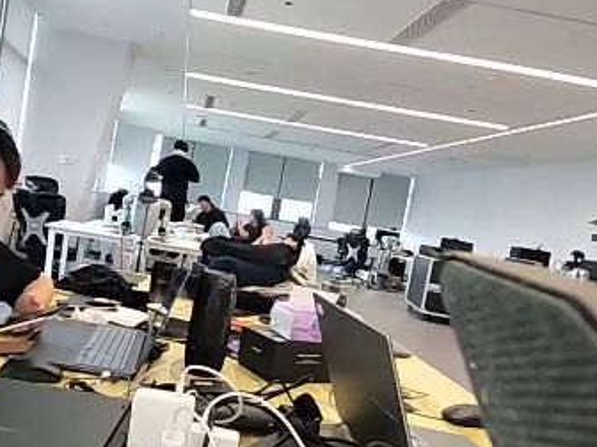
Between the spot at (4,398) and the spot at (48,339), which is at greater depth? the spot at (48,339)
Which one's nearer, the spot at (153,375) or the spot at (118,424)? the spot at (118,424)
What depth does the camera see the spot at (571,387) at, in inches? about 2.7 inches
